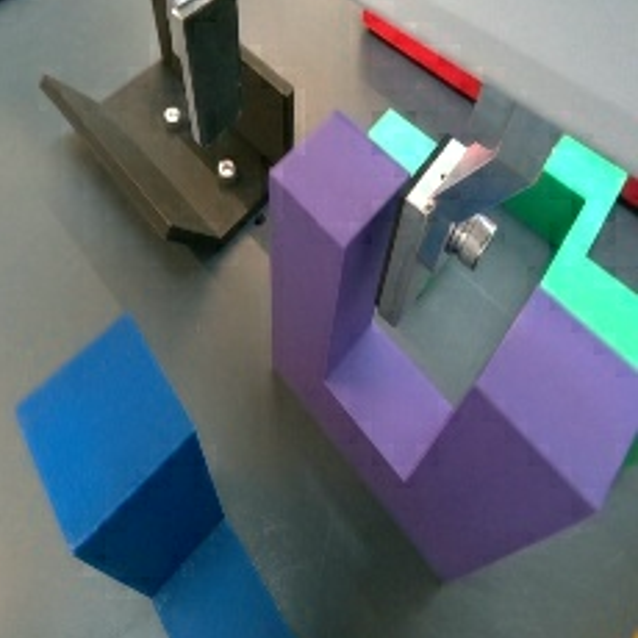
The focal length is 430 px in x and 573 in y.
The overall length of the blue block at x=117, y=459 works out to 6.4cm.
